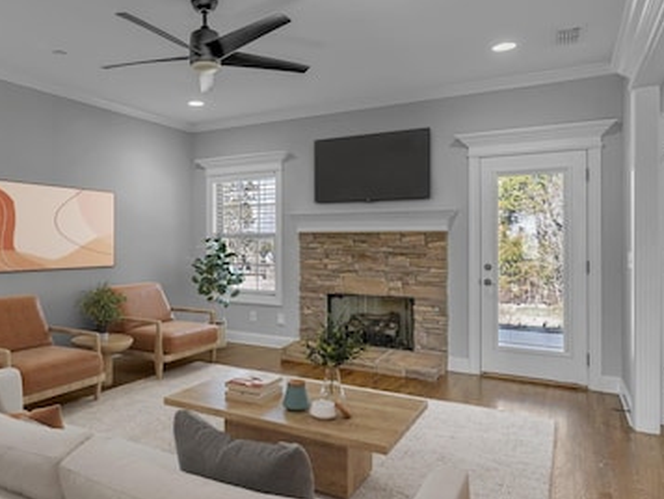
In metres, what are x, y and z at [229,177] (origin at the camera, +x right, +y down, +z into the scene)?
(-1.29, -0.89, 6.70)

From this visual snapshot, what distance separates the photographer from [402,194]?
18.9 ft

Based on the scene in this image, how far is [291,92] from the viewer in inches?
218

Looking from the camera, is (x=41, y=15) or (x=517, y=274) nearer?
(x=41, y=15)

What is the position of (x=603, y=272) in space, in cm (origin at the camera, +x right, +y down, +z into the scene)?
(221, 19, 514)

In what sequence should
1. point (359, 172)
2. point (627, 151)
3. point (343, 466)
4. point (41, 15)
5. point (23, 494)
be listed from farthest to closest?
point (359, 172)
point (627, 151)
point (41, 15)
point (343, 466)
point (23, 494)

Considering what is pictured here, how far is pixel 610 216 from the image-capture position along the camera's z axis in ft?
16.8

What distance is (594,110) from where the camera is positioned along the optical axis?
203 inches

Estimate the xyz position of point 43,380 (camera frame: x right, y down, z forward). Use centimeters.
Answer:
(-204, 93, 360)

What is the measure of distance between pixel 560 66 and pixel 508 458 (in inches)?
131

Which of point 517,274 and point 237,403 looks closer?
point 237,403

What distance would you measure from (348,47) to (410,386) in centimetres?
288

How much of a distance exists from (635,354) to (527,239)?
1.43 m

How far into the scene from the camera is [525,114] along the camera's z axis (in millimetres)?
5349

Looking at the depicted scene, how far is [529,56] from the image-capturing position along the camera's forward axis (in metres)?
4.81

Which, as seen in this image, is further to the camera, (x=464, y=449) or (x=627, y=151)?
(x=627, y=151)

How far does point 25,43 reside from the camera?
381cm

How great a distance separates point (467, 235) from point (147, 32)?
11.3 ft

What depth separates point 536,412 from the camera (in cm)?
444

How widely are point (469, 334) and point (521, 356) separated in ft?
1.54

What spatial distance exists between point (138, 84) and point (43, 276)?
2028 millimetres

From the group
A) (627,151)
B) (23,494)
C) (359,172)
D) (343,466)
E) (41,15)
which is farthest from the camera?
(359,172)

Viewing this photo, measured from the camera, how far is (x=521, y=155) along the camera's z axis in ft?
17.6
